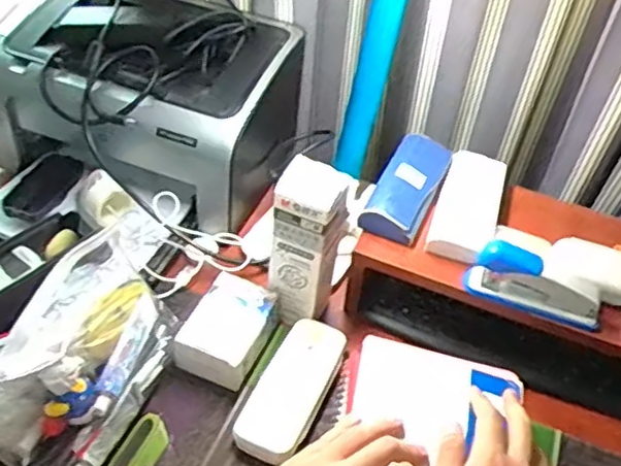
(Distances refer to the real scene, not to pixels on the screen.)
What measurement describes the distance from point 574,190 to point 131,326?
545mm

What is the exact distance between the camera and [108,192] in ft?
2.468

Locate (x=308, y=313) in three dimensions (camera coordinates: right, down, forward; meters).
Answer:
(-0.002, 0.086, 0.700)

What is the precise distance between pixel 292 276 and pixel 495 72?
0.348 metres

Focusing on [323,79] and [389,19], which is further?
[323,79]

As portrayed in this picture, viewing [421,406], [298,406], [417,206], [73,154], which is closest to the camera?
[421,406]

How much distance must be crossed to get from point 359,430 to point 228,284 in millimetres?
234

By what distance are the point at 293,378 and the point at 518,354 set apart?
261 mm

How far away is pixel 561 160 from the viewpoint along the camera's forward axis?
814mm

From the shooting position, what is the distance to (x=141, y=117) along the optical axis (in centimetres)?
71.7

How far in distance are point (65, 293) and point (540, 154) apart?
608mm

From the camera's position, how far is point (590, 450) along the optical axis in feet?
2.134

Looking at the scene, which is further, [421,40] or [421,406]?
[421,40]

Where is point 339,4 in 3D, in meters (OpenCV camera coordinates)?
(0.037, -0.289, 0.835)

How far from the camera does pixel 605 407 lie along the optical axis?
2.249 ft

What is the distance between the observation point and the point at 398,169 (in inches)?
28.96

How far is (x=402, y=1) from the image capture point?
0.716m

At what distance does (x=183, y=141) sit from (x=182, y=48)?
110 mm

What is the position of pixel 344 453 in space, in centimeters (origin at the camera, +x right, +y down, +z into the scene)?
(2.5, 16.7, 50.1)

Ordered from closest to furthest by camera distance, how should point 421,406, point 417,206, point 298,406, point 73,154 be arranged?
point 421,406 < point 298,406 < point 417,206 < point 73,154

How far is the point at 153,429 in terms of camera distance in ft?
2.029

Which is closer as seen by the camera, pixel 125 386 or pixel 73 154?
pixel 125 386

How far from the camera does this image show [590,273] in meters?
0.651
